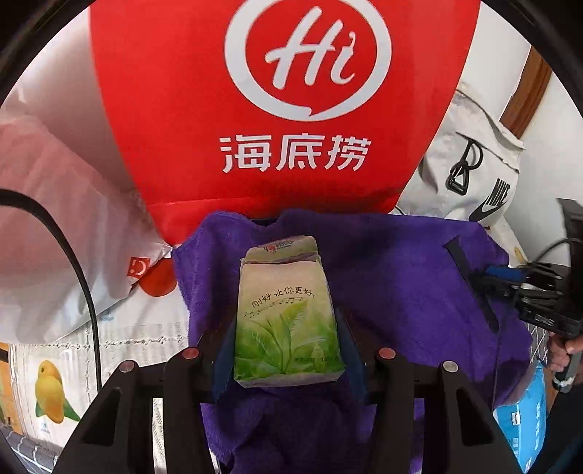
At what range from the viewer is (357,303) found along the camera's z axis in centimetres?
17.1

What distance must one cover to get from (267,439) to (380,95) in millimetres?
215

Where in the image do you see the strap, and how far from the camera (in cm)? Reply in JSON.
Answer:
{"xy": [470, 281], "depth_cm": 20.1}

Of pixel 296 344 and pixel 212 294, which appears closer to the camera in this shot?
pixel 296 344

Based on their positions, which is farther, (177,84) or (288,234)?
(288,234)

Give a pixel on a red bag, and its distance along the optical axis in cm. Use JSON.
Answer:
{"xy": [284, 109], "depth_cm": 10.1}

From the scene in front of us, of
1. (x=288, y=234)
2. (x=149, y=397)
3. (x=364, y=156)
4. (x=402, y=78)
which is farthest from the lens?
(x=288, y=234)

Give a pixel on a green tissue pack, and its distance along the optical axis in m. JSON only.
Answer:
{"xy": [286, 317], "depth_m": 0.102}

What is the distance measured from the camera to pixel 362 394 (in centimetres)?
6.3

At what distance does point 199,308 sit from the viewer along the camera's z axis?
0.13 metres

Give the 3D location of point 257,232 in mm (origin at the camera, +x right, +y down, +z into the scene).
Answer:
(-21, -15, 158)

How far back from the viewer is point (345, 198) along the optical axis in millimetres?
172

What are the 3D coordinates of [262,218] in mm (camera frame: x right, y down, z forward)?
(-20, -27, 171)

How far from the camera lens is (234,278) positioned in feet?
0.48

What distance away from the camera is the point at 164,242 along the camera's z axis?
180 mm

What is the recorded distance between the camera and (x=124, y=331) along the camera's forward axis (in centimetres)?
13.7

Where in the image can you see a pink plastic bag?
[61, 176]

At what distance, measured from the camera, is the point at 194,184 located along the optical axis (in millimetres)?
134

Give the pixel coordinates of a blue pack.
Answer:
[525,419]

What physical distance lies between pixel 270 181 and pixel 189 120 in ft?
0.22

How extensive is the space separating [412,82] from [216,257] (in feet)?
0.57

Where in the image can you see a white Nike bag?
(474, 175)

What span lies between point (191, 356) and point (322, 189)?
0.449 feet
